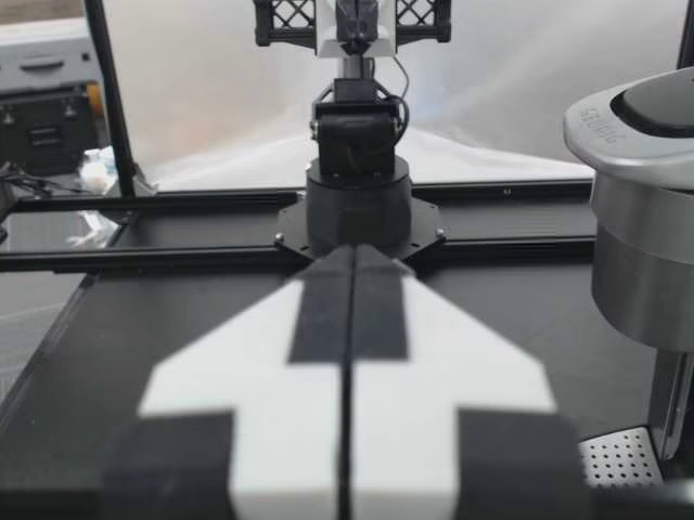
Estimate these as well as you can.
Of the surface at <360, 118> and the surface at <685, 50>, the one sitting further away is the surface at <685, 50>.
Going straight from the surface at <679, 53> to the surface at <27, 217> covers 889 millimetres.
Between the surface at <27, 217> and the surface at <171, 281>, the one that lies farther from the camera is the surface at <27, 217>.
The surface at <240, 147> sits 1022 millimetres from the camera.
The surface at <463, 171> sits 1008 millimetres from the camera.
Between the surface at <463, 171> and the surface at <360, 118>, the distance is 336 millimetres.
